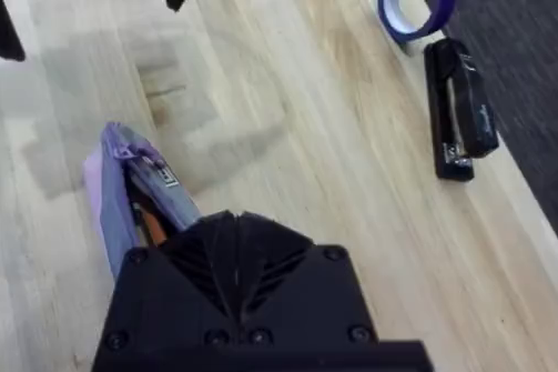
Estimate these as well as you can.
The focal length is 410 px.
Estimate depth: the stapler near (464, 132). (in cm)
44.2cm, roughly.
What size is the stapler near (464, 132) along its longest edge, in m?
It's about 0.173m long.
